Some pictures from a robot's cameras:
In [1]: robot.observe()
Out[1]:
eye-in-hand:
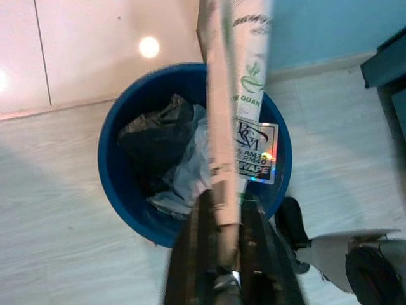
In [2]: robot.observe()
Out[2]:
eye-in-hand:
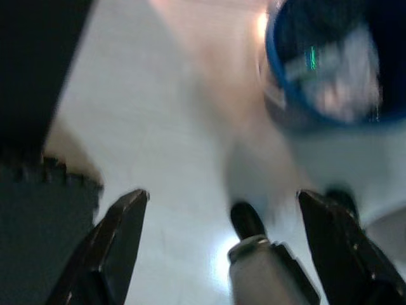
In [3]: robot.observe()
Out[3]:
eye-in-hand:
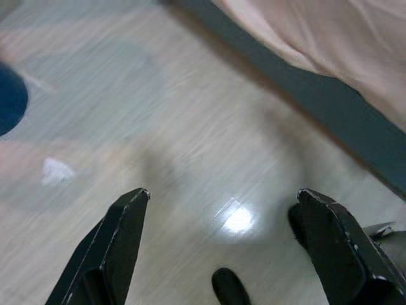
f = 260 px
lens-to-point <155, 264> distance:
615 mm
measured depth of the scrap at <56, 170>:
707 mm
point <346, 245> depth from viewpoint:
74 mm
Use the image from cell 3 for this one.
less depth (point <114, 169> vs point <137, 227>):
point <137, 227>
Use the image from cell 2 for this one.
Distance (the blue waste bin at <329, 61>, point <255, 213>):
366 mm
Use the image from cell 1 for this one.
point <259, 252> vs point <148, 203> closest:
point <259, 252>
